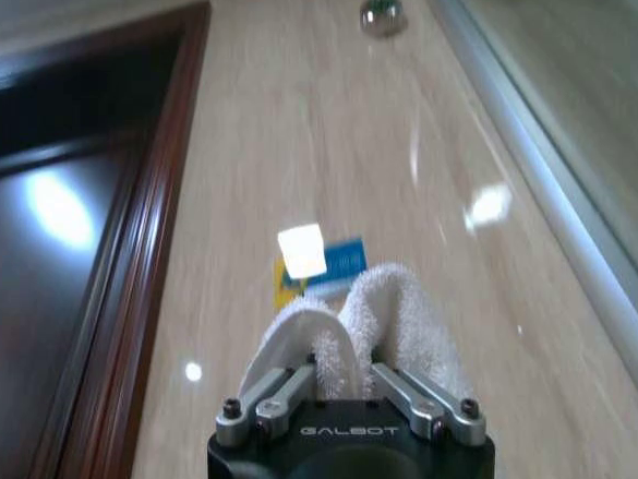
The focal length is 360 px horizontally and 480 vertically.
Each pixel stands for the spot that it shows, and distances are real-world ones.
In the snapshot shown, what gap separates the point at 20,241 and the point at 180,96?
0.438 metres

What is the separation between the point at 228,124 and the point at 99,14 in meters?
0.722

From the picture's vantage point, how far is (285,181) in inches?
22.60

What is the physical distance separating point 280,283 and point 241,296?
5.6 cm

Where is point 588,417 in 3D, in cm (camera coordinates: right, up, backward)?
(25.3, -12.5, -33.1)

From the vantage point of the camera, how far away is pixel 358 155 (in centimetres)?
57.3

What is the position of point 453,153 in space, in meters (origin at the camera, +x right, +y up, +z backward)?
(0.202, 0.097, -0.535)

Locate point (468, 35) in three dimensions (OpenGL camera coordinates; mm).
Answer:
(250, 256, -595)

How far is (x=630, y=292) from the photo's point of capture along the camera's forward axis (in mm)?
345

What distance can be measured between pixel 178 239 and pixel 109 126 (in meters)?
0.590

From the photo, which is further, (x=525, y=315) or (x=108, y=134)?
(x=108, y=134)

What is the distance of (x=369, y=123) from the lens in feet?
1.978

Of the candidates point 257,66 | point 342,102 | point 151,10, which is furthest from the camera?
point 151,10

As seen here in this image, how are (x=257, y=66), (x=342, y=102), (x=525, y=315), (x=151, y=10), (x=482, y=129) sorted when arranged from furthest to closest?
(x=151, y=10) → (x=257, y=66) → (x=342, y=102) → (x=482, y=129) → (x=525, y=315)

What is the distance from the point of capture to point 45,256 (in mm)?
741

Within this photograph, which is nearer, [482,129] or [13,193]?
[482,129]

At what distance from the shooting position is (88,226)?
0.762 metres

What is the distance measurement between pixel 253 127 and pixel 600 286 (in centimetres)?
54.1

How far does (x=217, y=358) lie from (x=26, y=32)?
3.902ft

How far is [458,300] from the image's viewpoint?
16.35 inches

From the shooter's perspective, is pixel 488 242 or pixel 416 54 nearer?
pixel 488 242

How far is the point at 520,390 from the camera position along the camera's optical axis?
353 mm

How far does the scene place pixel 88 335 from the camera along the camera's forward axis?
0.606 meters
